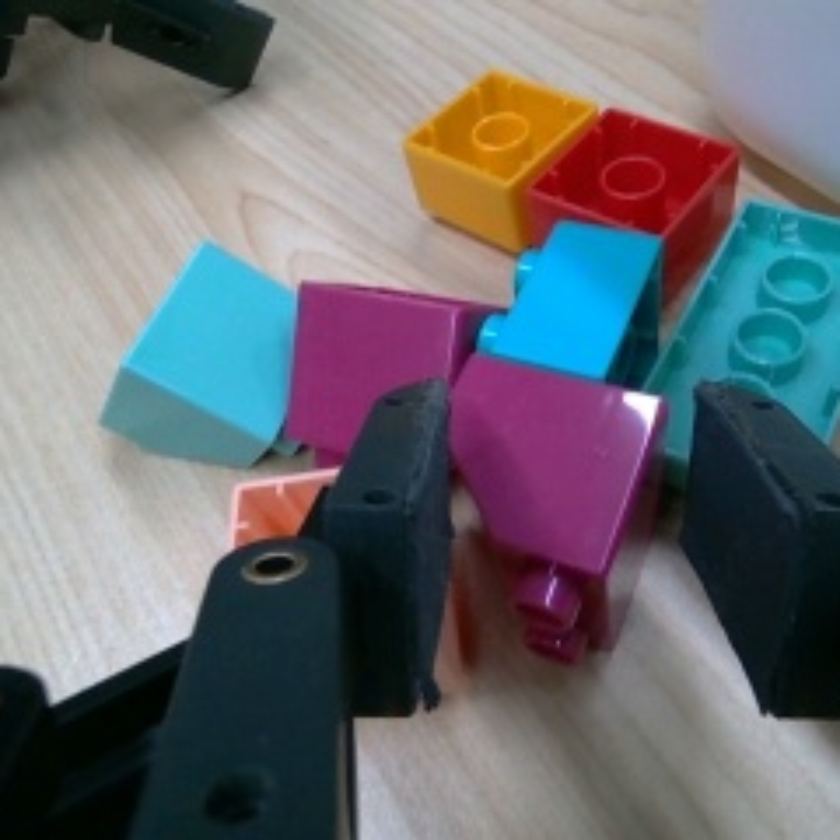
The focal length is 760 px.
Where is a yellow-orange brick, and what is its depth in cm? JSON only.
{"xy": [495, 148], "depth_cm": 16.3}
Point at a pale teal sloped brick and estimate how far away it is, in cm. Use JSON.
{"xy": [204, 362], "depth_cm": 13.6}
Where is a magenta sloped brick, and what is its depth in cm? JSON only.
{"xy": [558, 509], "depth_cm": 8.8}
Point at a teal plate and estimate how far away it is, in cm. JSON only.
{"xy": [789, 316], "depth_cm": 13.8}
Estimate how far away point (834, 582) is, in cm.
7.3
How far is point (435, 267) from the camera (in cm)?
17.6
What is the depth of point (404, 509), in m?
0.073
